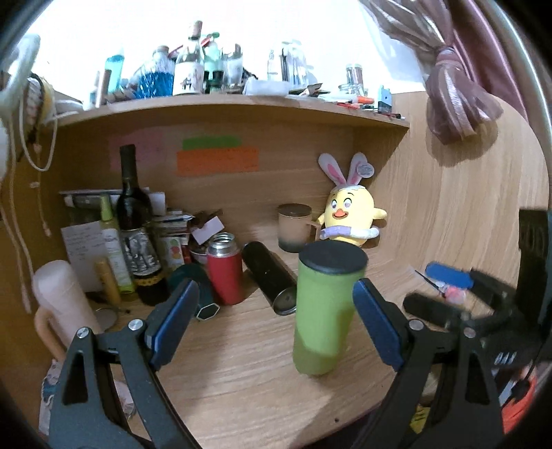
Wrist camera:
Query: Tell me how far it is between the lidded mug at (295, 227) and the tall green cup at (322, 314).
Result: 14.3 inches
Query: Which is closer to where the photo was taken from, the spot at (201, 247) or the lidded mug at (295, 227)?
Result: The spot at (201, 247)
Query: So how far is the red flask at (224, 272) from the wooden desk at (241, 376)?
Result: 6.7 inches
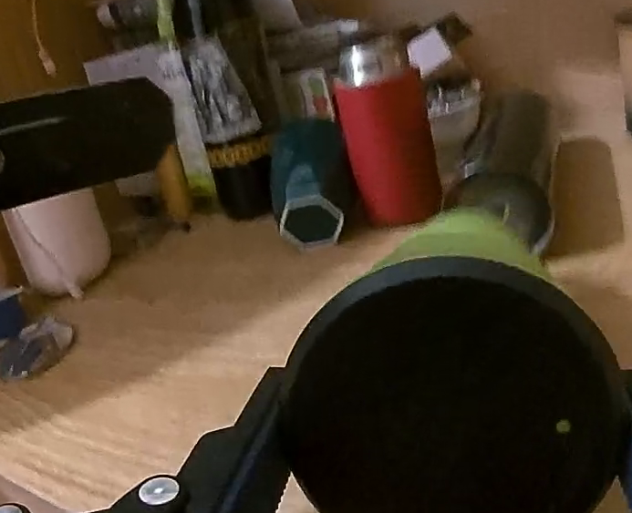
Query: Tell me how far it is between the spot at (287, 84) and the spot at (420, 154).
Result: 7.1 inches
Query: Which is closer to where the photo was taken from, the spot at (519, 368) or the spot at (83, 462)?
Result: The spot at (519, 368)
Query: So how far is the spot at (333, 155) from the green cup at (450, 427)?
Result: 12.6 inches
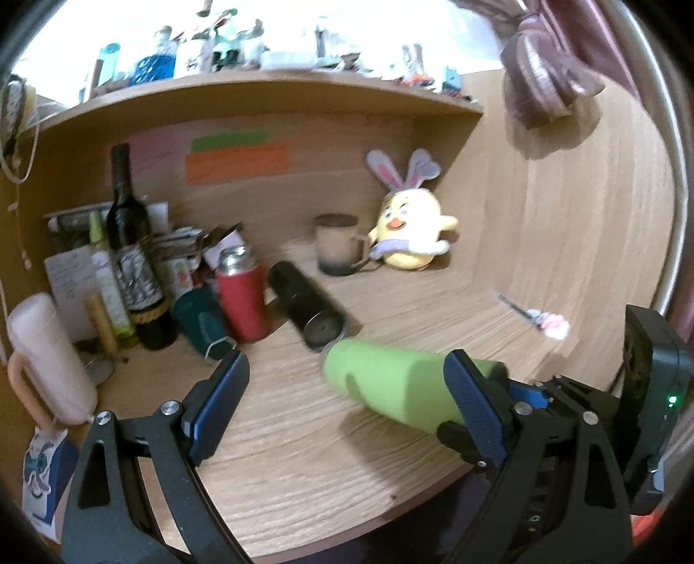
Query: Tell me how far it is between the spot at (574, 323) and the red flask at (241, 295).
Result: 20.4 inches
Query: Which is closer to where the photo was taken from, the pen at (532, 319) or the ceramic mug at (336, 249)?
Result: The pen
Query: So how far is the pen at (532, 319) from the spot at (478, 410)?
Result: 16.4 inches
